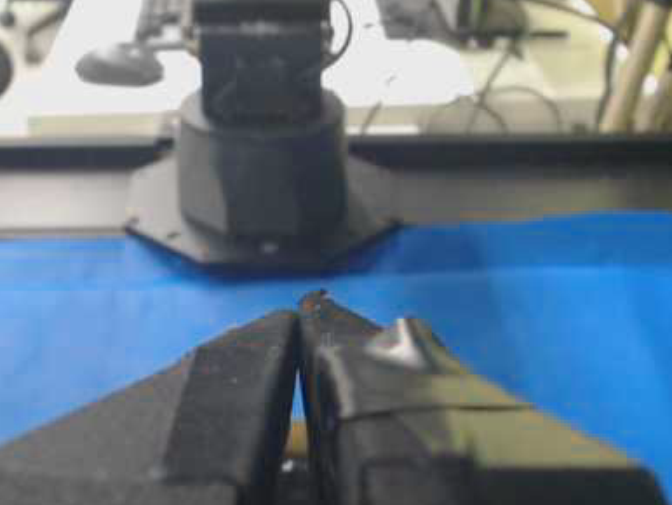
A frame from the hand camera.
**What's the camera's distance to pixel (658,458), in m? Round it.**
0.62 m

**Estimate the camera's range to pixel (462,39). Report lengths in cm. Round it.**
200 cm

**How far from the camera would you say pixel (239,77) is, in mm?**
760 mm

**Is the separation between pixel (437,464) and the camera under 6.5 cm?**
no

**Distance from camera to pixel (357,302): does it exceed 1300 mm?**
no

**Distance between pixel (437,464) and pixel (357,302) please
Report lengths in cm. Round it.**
66 cm

